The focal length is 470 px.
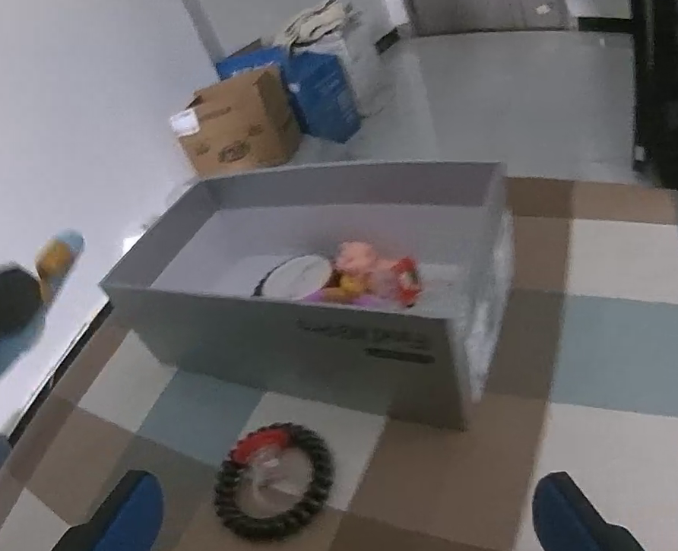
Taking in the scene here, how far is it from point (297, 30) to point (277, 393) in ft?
4.521

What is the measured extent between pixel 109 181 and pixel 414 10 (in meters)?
1.934

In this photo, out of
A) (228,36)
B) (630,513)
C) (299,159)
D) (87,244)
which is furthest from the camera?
(228,36)

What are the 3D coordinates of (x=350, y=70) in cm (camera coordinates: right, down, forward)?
(3.4, -66.7, 141.5)

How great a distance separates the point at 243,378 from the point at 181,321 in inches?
1.60

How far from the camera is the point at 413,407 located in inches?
6.68

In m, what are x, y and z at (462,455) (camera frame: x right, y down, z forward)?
(0.046, 0.066, 0.160)

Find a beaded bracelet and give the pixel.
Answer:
[273,480]

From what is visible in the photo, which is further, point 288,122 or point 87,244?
point 288,122

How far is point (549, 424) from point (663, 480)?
50 mm

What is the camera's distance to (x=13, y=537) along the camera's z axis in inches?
7.21

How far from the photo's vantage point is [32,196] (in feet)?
2.837

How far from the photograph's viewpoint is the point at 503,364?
0.606 feet

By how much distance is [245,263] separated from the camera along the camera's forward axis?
0.984ft

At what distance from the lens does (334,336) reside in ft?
0.520

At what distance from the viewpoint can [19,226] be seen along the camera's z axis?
846 millimetres

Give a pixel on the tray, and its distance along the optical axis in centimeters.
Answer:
(337, 347), 16.3 centimeters

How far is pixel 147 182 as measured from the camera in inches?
44.34

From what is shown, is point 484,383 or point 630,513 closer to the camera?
point 630,513
